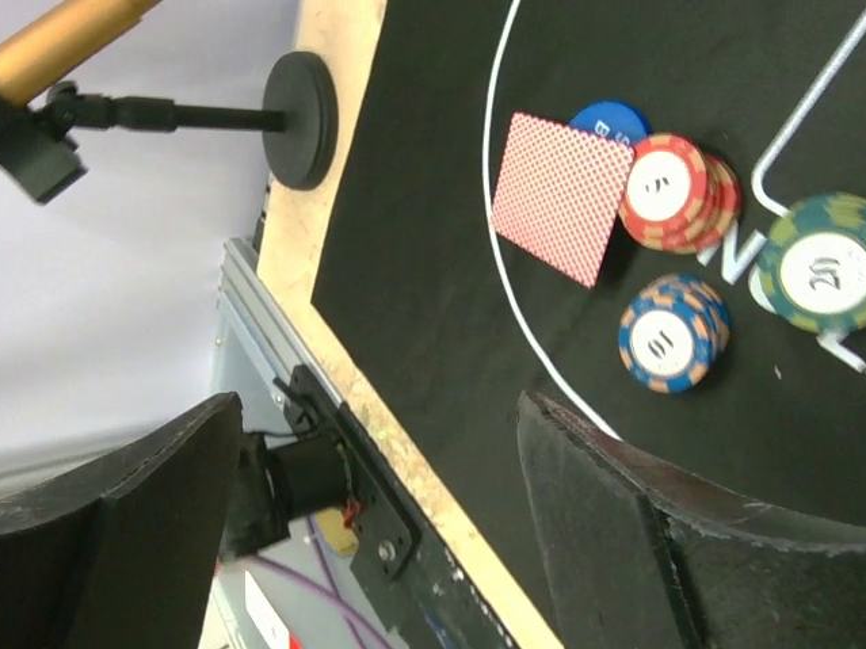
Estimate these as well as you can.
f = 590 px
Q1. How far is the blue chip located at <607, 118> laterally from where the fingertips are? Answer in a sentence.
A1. To line the gripper up with the blue chip located at <607, 118>, it needs to move 10.5 cm to the right.

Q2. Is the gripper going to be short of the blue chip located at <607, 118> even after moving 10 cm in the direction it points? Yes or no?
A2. yes

